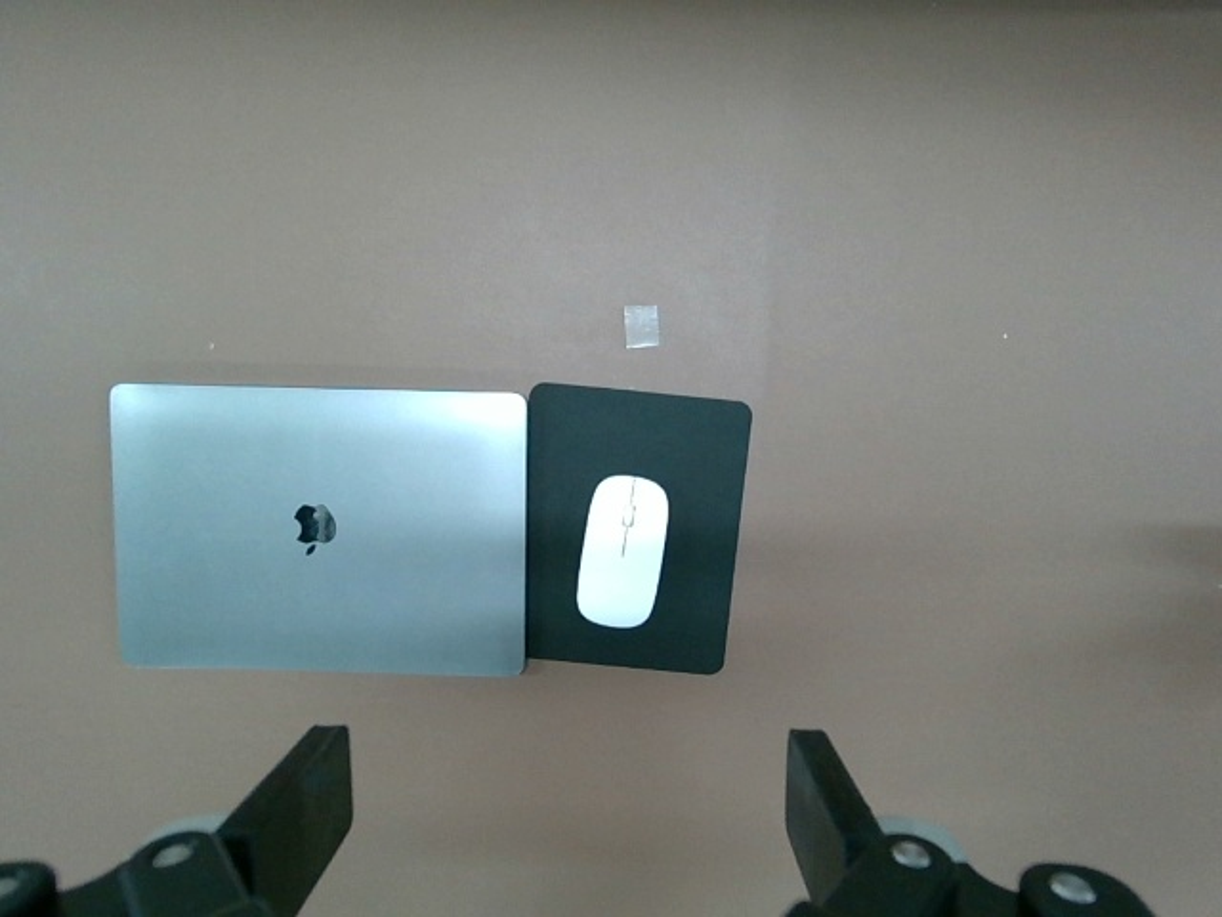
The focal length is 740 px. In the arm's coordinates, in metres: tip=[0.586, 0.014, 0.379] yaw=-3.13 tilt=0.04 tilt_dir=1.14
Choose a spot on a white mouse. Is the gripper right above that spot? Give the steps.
White mouse: pixel (631, 507)
Spot straight below the gripper: (611, 490)
Gap right in the picture ≈ 0.015 m
Gap up in the picture ≈ -0.011 m
Picture right, in the arm's axes = (cos(yaw), sin(yaw)) = (cos(-3.13), sin(-3.13)) = (-1.000, -0.012)
Picture up, in the arm's axes = (-sin(yaw), cos(yaw)) = (0.012, -1.000)
Move = gap right · picture right + gap up · picture up = 0.015 · (-1.000, -0.012) + (-0.011) · (0.012, -1.000) = (-0.015, 0.011) m
Target = tip + move = (0.586, 0.014) + (-0.015, 0.011) = (0.571, 0.025) m
Length of the move = √((-0.015)² + 0.011²) = 0.019 m
Lined up (within 0.02 m)? 0.019 < 0.02, so yes
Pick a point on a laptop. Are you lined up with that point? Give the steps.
Laptop: pixel (337, 530)
Spot straight below the gripper: (611, 490)
Gap right in the picture ≈ -0.198 m
Gap up in the picture ≈ -0.023 m
Picture right, in the arm's axes = (cos(yaw), sin(yaw)) = (cos(-3.13), sin(-3.13)) = (-1.000, -0.012)
Picture up, in the arm's axes = (-sin(yaw), cos(yaw)) = (0.012, -1.000)
Move = gap right · picture right + gap up · picture up = -0.198 · (-1.000, -0.012) + (-0.023) · (0.012, -1.000) = (0.198, 0.025) m
Target = tip + move = (0.586, 0.014) + (0.198, 0.025) = (0.784, 0.039) m
Length of the move = √(0.198² + 0.025²) = 0.200 m
Lined up (within 0.02 m)? 0.200 ≥ 0.02, so no
